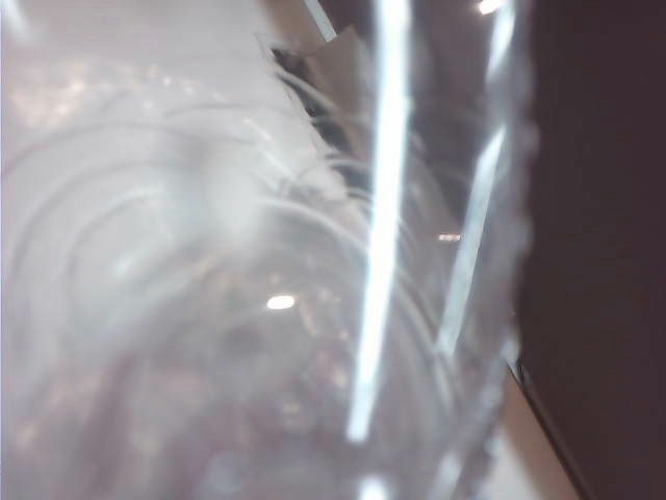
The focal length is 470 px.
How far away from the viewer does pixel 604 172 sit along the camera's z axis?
47.5 cm

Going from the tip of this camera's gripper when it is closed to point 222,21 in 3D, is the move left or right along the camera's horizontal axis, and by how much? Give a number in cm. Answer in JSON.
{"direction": "left", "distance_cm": 10.0}

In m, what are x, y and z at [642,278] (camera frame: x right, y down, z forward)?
(0.309, 0.031, 0.484)

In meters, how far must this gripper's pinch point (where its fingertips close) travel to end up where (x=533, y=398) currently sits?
0.588

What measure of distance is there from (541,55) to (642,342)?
0.315m

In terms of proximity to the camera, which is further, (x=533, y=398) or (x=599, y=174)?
(x=533, y=398)

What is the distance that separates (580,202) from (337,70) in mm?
310

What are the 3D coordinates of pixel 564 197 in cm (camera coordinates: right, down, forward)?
(23.7, -5.4, 49.9)

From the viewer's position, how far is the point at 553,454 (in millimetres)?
599

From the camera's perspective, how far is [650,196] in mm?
461

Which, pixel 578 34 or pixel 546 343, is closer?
pixel 578 34

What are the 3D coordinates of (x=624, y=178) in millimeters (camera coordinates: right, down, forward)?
(281, -69, 468)

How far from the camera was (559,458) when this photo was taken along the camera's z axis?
608 mm

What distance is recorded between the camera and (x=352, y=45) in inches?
22.17

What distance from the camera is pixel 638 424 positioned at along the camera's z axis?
0.528 meters

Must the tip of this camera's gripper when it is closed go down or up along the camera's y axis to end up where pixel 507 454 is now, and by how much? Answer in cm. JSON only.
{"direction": "down", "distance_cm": 18.0}

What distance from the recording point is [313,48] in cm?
57.6

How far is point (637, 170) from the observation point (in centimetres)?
46.1

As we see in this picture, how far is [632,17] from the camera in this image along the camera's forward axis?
428mm

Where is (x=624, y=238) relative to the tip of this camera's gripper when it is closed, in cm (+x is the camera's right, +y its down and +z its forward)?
(29.8, -4.8, 38.6)

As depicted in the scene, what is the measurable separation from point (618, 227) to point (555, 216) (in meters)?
0.060

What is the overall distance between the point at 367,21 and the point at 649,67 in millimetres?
296

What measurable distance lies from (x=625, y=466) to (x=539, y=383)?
129 millimetres

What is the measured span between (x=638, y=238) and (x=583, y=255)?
53 mm
